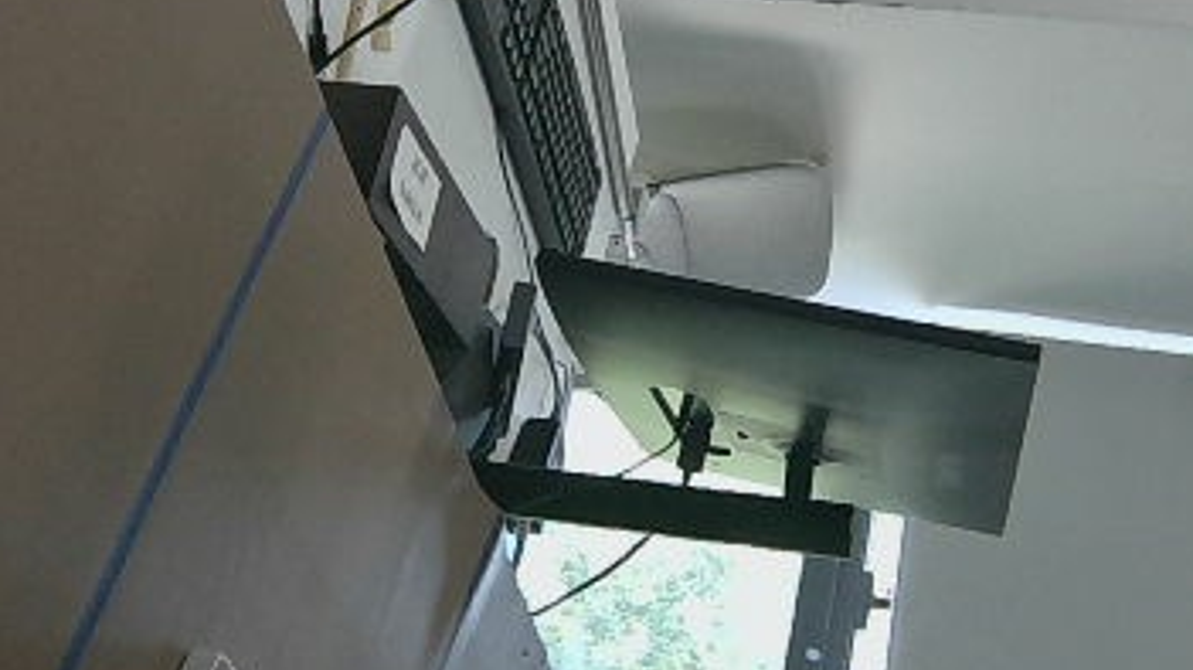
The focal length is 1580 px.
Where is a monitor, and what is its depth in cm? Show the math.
Pixel: (834, 403)
Endpoints: (579, 356), (1022, 442)
Size in the image = √((1022 − 579)² + (442 − 356)²) = 451 px
True size ≈ 31.4 cm
Distance from the camera = focal length × true size / size in the image = 1580 × 31.4 / 451 = 110.0 cm
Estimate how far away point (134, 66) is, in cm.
59.2
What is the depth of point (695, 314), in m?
0.997
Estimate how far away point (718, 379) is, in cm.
109.8
